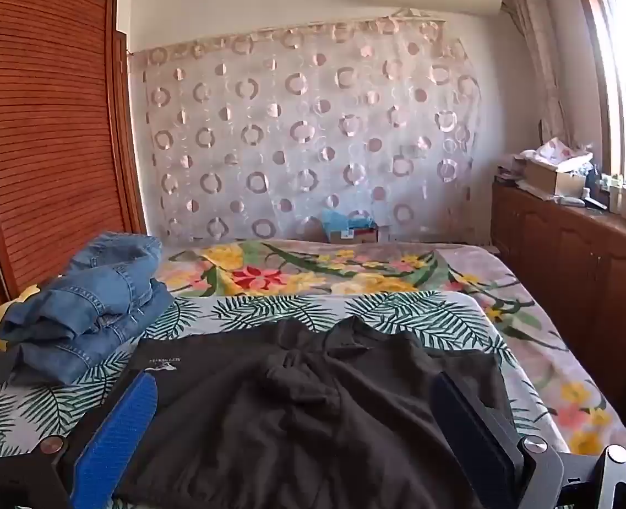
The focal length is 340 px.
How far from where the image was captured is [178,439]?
25.1 centimetres

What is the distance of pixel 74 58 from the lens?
2.857 ft

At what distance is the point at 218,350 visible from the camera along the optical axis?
396 mm

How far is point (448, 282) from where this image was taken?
1074mm

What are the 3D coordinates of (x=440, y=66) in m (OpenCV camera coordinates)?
(0.798, -1.171, 1.790)

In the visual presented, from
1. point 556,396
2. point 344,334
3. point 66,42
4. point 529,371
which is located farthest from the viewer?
point 66,42

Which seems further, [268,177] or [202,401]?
[268,177]

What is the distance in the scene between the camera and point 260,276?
125.3 centimetres

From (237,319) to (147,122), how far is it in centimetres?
214.9

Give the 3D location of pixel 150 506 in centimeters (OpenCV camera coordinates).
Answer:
(-12.2, 19.1, 18.7)

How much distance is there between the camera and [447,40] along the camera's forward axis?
1.728 metres

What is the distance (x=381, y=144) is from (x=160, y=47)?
164.7 centimetres

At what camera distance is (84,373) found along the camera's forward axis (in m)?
0.338

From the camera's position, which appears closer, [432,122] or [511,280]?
[511,280]

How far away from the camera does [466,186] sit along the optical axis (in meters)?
1.989

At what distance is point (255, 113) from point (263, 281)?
1.241 m

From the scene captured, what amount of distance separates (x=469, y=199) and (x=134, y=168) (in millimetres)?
2252

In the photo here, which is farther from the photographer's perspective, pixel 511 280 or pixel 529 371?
pixel 511 280

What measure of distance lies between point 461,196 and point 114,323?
2056 mm

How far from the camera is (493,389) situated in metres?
0.285

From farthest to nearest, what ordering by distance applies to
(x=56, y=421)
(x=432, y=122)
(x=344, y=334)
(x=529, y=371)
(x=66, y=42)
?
(x=432, y=122), (x=66, y=42), (x=529, y=371), (x=344, y=334), (x=56, y=421)

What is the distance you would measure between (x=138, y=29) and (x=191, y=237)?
1658mm

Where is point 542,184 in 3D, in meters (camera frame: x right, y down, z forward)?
(1.190, -0.379, 1.467)
